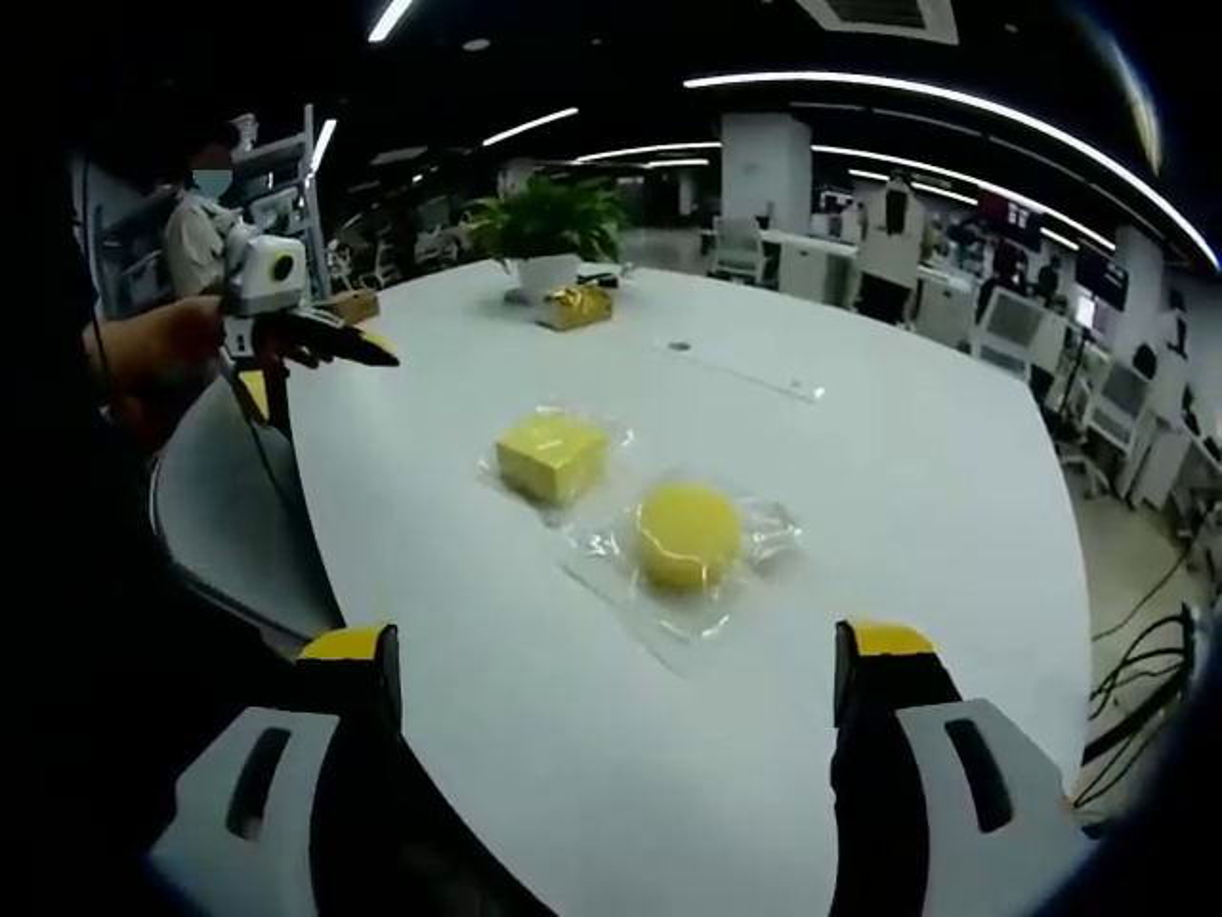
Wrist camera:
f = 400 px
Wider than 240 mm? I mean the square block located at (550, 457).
no

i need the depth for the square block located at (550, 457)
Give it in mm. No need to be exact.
355 mm, roughly.

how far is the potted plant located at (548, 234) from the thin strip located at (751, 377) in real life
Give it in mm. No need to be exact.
Somewhere around 584 mm.

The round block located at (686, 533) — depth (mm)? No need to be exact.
Around 278 mm.

